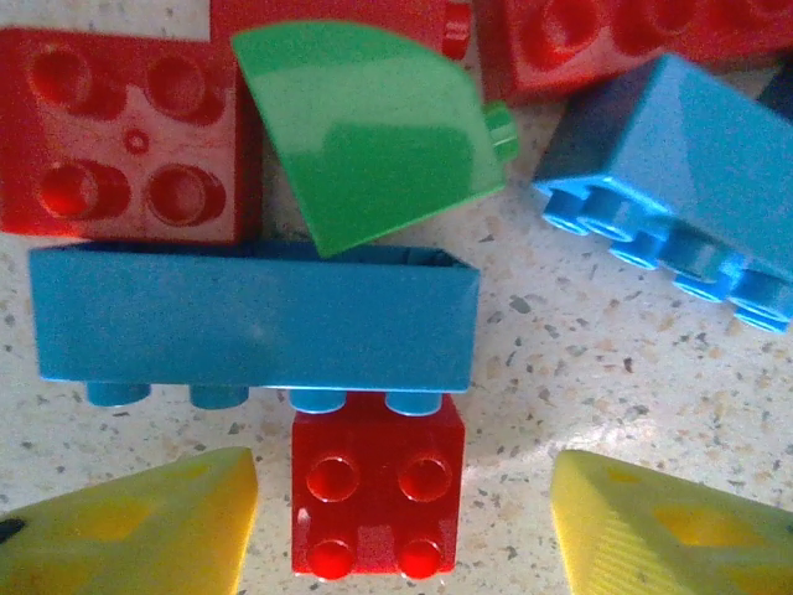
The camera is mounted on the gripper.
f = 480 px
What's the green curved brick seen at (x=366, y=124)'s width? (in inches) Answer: 1.1
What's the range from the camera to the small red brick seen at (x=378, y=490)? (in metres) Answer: 0.086
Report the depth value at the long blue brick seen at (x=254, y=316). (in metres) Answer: 0.069
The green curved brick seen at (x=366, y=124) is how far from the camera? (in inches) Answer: 2.6
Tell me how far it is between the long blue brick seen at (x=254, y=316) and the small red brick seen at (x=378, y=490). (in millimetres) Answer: 40
